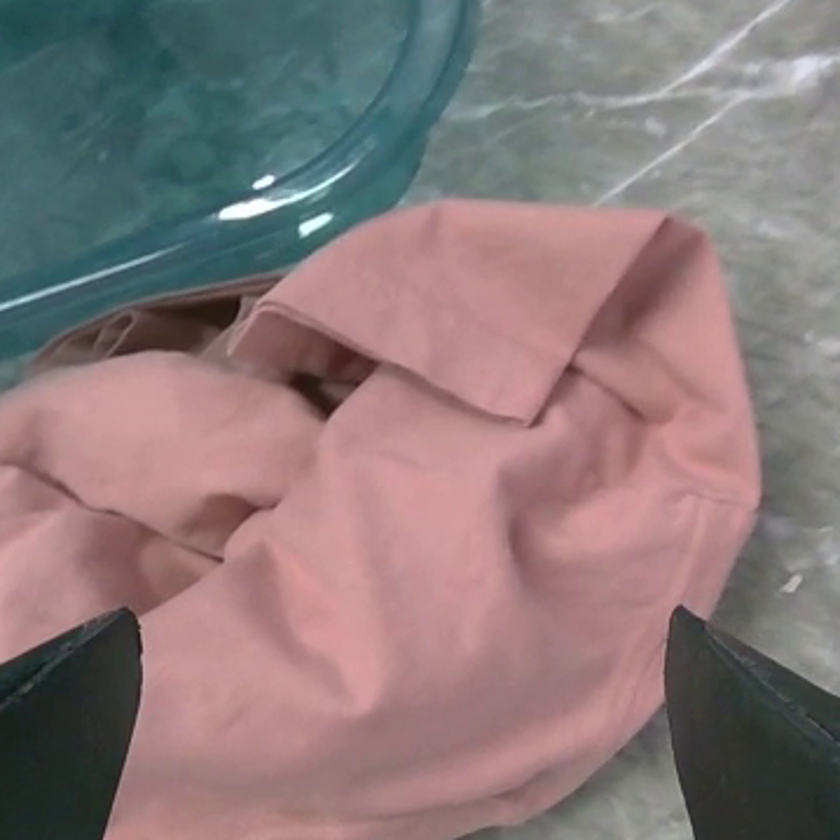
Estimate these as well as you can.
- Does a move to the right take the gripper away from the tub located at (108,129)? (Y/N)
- Y
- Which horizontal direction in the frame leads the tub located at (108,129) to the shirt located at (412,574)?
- right
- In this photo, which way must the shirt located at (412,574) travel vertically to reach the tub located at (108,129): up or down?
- up
